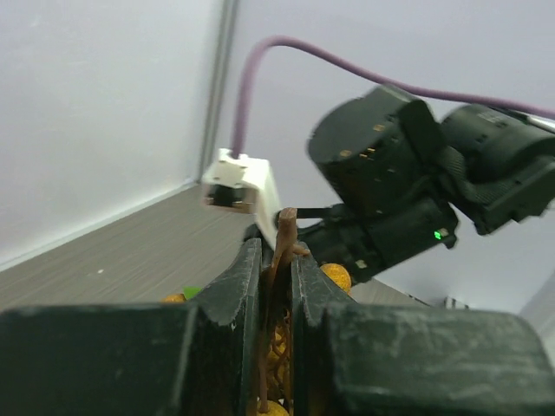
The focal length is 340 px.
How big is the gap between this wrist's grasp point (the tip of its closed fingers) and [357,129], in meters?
0.09

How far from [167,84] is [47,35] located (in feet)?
0.88

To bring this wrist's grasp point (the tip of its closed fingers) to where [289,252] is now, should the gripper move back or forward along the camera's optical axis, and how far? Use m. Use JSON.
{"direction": "back", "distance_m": 0.027}

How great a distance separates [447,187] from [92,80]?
618 millimetres

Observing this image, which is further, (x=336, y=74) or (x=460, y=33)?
(x=336, y=74)

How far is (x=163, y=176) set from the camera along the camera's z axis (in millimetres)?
876

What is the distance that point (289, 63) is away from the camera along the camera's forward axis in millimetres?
773

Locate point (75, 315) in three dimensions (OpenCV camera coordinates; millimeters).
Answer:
(-20, 11, 33)

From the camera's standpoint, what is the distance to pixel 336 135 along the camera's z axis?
201 millimetres

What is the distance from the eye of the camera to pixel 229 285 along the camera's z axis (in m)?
0.09

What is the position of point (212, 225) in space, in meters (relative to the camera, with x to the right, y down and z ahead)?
(-0.158, 0.039, 0.820)

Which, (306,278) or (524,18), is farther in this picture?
(524,18)

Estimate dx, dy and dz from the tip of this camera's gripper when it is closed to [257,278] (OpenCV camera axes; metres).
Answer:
(-0.004, 0.004, -0.044)

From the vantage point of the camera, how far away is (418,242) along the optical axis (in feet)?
0.75

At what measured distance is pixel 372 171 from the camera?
19.9cm

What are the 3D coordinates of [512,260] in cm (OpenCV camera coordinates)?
(49.8, 10.7, 71.1)

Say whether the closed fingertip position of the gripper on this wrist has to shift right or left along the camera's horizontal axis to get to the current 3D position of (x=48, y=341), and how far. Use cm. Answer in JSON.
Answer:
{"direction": "left", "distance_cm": 1.9}

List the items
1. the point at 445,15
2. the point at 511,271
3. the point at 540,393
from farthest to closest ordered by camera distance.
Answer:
1. the point at 511,271
2. the point at 445,15
3. the point at 540,393

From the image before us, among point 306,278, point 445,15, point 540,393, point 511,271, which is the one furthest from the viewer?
point 511,271

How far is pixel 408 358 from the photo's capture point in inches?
1.22

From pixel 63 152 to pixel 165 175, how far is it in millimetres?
290

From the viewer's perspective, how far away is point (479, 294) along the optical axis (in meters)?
0.77

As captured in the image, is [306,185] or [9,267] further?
[306,185]

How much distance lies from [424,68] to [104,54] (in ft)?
1.95

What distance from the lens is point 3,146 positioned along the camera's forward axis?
0.52 meters

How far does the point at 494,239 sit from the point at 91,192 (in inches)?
33.60

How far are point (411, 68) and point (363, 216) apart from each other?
0.56 metres
